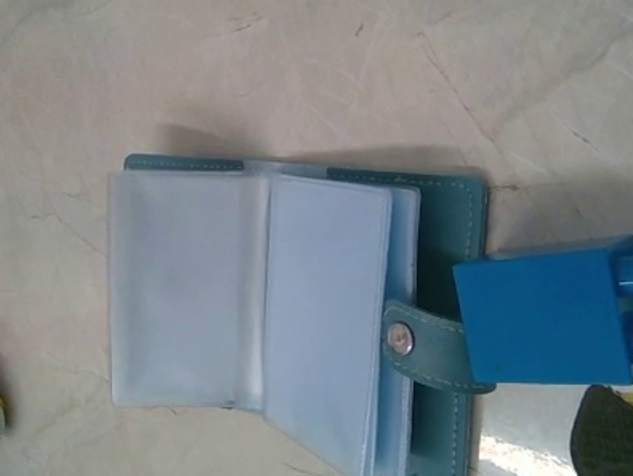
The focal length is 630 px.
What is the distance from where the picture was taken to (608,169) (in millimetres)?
177

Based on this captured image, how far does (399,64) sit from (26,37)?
25.2 cm

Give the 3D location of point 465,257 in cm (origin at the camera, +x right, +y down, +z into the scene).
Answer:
(4.4, 0.5, 19.5)

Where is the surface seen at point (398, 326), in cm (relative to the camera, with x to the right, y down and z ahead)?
(2.4, 2.6, 19.1)

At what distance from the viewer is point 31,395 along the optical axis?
0.388 metres

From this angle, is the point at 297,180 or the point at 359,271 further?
the point at 297,180

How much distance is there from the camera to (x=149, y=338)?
0.805 feet

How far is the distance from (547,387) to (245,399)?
0.380 feet

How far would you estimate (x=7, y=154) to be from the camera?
0.378m

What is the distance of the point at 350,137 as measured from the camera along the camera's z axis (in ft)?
0.738

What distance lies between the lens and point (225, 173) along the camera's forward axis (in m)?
0.240

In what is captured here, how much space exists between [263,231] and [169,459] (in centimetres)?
14.1

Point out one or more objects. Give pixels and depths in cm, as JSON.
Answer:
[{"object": "card holder", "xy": [266, 303], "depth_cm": 23.9}, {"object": "blue cube", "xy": [547, 319], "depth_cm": 16.0}]

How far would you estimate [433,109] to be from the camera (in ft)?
0.672

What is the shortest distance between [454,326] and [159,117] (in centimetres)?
17.2

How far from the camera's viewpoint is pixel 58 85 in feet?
1.097

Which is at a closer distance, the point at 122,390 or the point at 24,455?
the point at 122,390

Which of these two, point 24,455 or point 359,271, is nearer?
point 359,271
